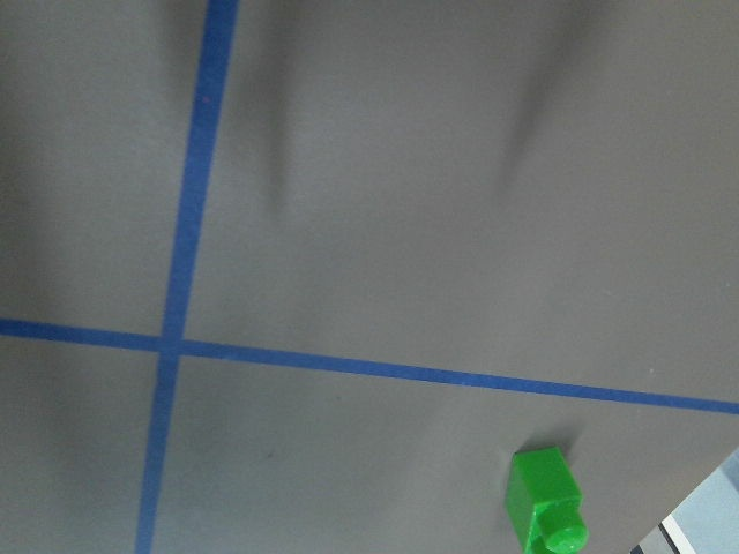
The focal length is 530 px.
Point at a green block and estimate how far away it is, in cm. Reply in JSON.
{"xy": [545, 496], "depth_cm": 29.2}
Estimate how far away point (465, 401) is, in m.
0.266
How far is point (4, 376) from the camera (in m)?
0.214
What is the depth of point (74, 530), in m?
0.274
